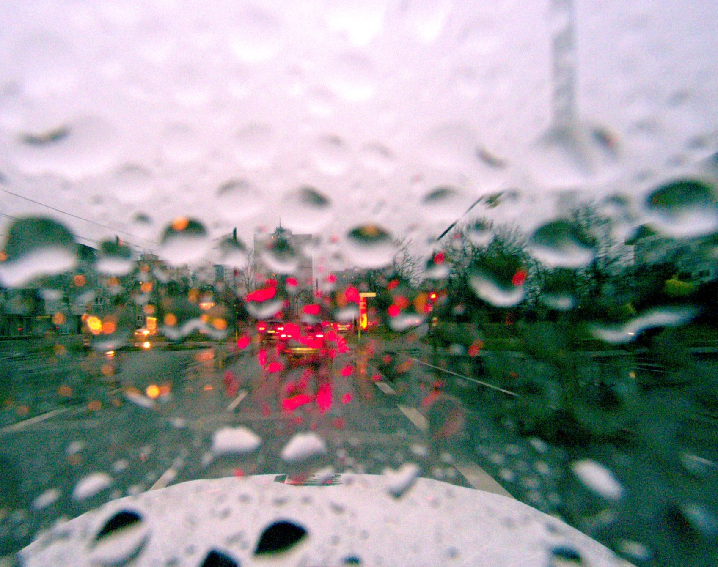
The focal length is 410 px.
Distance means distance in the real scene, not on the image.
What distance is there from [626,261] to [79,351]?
32.9 metres

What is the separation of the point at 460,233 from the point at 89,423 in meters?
43.2

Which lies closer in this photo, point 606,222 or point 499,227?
point 606,222

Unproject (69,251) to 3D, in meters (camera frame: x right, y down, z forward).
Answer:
(-51.64, -5.72, 67.14)

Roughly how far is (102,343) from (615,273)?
30.0m

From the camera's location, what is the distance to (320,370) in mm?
12815

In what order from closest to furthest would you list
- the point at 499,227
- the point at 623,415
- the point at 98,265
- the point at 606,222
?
the point at 623,415, the point at 606,222, the point at 499,227, the point at 98,265

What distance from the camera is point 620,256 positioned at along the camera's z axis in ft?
87.2

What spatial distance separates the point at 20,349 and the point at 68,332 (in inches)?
98.3

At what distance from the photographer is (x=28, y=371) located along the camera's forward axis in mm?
20329

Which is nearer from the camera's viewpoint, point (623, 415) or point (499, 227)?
point (623, 415)

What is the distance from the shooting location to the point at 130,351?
20.3 meters

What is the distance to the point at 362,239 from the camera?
86.3 feet

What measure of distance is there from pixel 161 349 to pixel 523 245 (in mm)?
29447

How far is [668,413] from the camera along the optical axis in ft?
22.6

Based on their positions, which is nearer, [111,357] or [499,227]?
[111,357]

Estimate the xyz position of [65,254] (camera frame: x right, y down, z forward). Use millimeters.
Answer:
(-52308, -5251, 67007)

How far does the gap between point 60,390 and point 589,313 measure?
6120 centimetres

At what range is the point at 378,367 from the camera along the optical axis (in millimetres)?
26003

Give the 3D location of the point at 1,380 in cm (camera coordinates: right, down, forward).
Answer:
(-1938, 513, 1937)

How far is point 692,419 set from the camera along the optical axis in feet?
21.6

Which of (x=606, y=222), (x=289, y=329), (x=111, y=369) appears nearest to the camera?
(x=289, y=329)

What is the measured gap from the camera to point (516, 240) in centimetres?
3607
